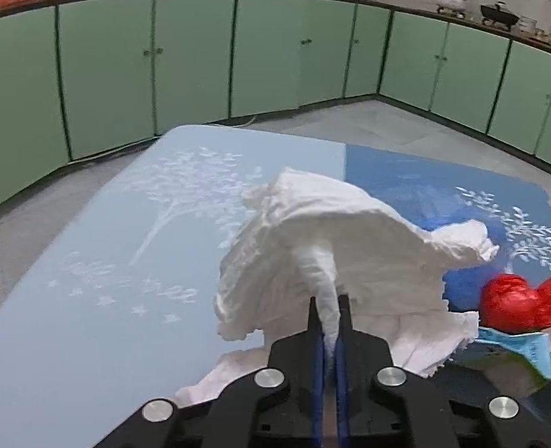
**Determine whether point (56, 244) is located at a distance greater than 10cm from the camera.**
Yes

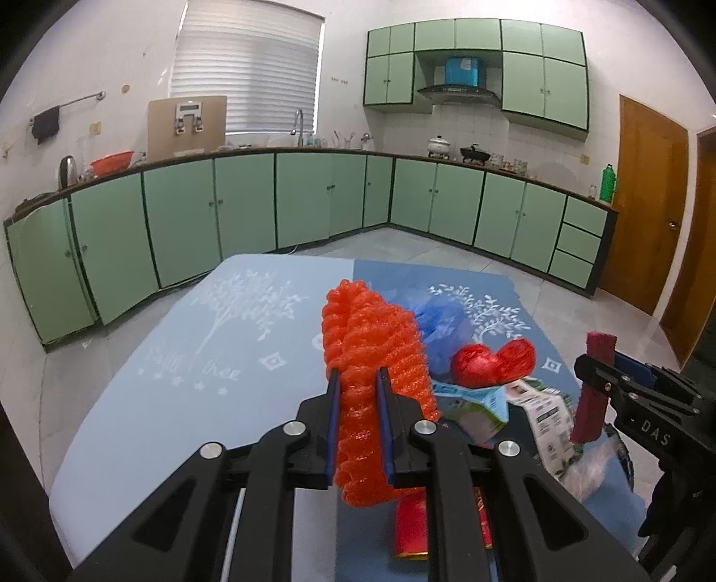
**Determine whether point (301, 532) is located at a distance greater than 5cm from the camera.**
Yes

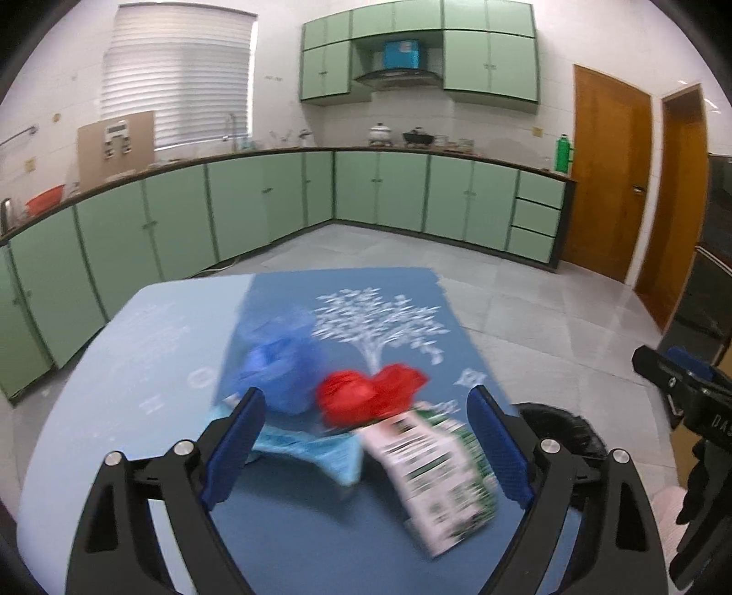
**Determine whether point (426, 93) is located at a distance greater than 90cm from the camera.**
Yes

